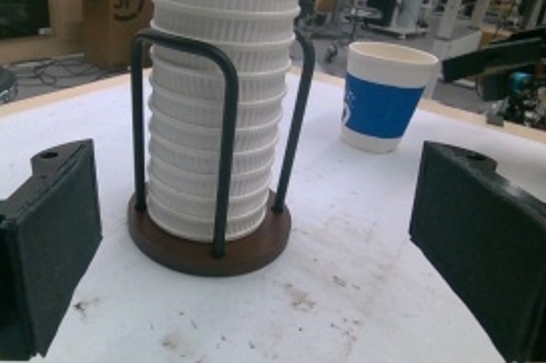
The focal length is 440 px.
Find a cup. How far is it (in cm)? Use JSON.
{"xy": [392, 69], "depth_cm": 37.5}
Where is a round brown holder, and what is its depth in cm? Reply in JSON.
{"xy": [253, 251], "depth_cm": 25.6}
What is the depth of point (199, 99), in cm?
21.8
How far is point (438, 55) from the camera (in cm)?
254.9
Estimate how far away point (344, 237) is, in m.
0.294
